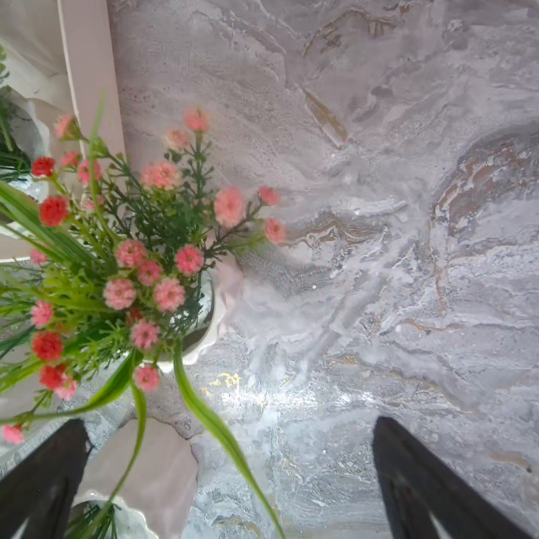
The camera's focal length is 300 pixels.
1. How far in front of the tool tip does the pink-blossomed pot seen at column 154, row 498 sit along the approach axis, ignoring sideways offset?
About 5.9cm
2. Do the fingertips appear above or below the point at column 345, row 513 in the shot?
Above
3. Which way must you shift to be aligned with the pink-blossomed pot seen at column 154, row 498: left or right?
Left
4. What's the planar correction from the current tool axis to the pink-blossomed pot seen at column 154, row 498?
5.1cm left, then 14.6cm down
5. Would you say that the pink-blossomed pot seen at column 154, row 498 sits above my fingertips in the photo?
No
